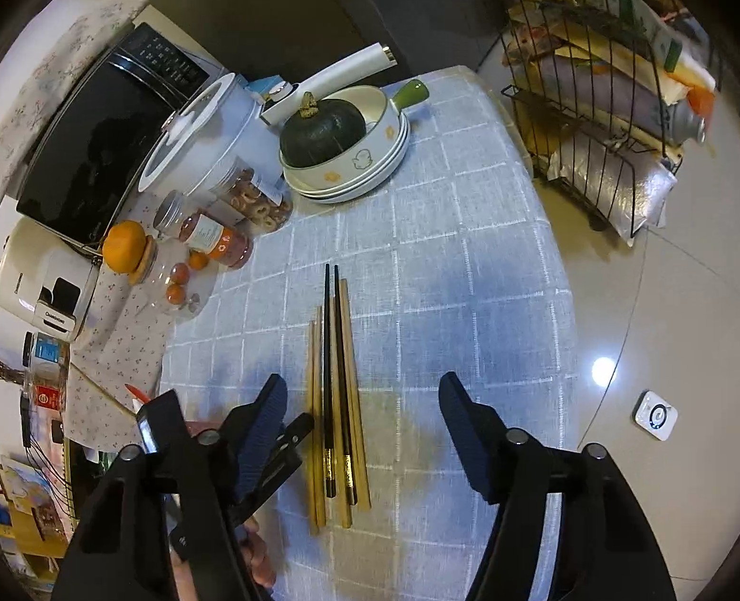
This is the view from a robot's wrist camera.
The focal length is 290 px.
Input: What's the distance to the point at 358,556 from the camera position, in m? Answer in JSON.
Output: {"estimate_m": 0.20}
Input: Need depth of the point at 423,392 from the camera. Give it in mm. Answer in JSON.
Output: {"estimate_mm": 239}
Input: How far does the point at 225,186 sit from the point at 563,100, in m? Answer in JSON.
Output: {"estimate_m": 0.46}
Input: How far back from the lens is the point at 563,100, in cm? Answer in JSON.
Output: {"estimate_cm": 26}
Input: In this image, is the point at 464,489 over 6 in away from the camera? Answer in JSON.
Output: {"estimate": true}
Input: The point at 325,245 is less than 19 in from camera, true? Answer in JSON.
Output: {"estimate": true}
